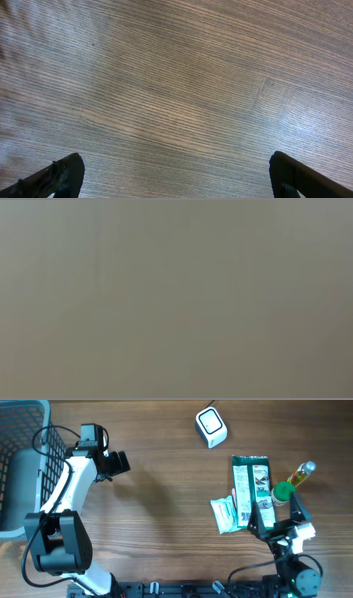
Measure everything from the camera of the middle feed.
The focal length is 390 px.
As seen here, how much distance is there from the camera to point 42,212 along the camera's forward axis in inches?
24.97

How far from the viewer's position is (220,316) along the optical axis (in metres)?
0.63

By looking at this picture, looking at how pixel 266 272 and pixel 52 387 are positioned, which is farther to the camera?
pixel 52 387

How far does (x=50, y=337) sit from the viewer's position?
25.84 inches

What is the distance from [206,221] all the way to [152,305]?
0.16 m

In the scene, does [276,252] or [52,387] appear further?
[52,387]

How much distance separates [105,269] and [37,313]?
5.65 inches

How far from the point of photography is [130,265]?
63.4 centimetres

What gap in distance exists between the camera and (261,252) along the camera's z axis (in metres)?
0.62

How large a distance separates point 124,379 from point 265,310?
0.25 meters

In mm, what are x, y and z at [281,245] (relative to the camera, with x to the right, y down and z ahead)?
(152, -81, 613)

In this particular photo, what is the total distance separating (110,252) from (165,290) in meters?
0.11

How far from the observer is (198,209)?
0.62 meters

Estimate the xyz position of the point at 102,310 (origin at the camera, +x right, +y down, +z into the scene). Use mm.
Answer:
(-125, 19, 645)

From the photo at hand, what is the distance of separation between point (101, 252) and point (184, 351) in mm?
209

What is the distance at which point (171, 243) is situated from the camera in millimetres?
626

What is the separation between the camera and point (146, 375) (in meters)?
0.65

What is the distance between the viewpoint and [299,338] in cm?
62.4

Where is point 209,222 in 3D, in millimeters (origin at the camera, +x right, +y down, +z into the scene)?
(49, -119, 617)

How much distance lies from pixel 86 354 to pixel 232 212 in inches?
12.94
